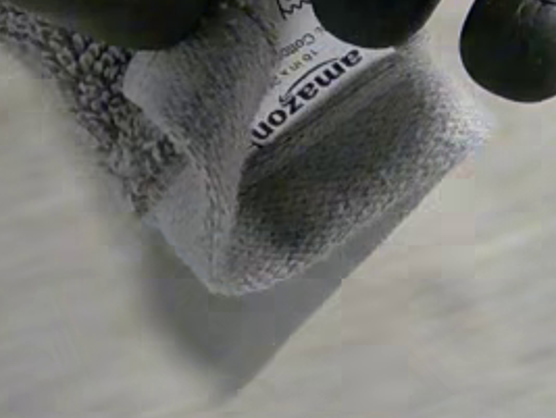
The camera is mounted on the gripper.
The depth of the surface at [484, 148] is 59 cm.
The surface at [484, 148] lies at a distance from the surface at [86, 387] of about 32 cm.
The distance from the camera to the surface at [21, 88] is 59 cm.
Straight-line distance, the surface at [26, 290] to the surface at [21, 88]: 14 cm.
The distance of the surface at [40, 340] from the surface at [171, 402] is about 10 cm.
